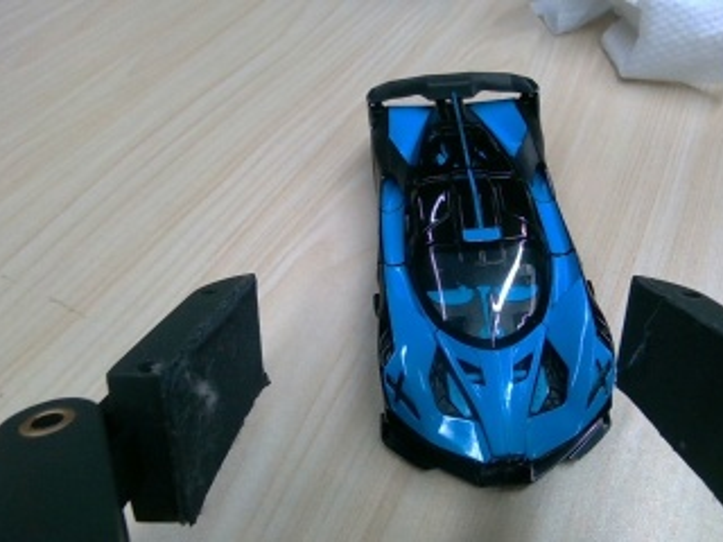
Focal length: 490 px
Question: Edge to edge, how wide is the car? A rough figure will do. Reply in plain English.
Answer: 6 centimeters

